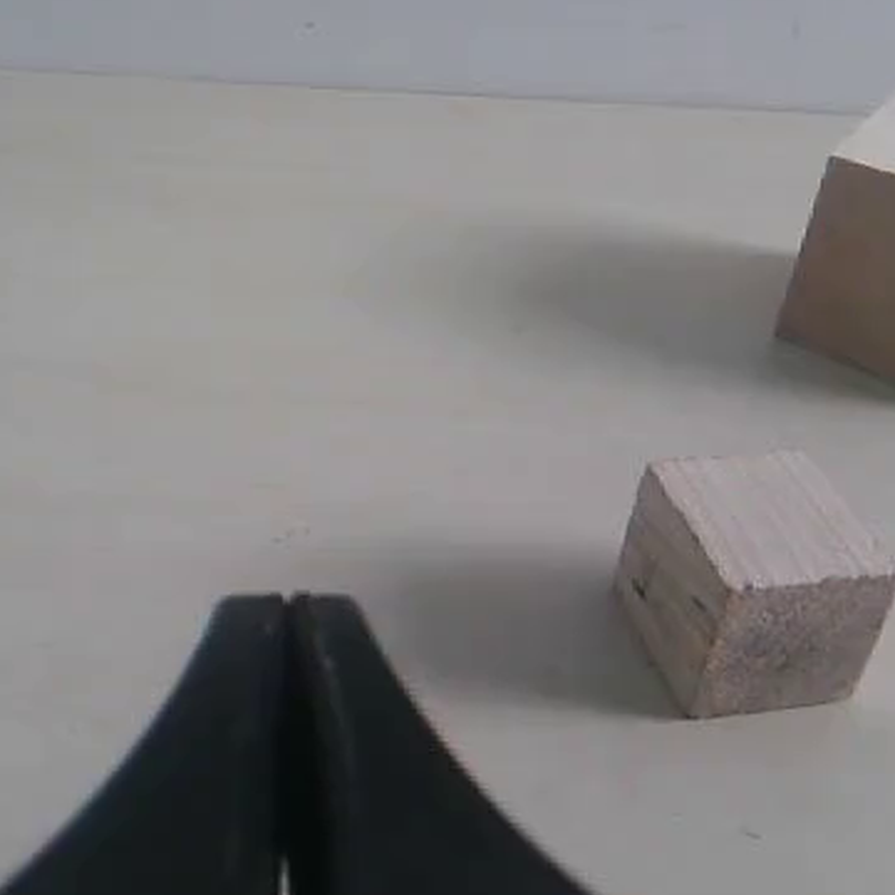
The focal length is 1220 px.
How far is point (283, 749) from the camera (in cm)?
9.8
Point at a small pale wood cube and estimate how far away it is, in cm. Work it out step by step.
Location: (754, 588)
Endpoints: (750, 456), (768, 706)
Size in pixels = sqrt((768 - 750)^2 + (706 - 456)^2) = 251 px
Real size ≈ 6.6 cm
Distance from the camera = focal length * real size / size in pixels = 1220 * 6.6 / 251 = 32.1 cm
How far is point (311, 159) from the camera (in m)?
0.59
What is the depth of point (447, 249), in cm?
52.7
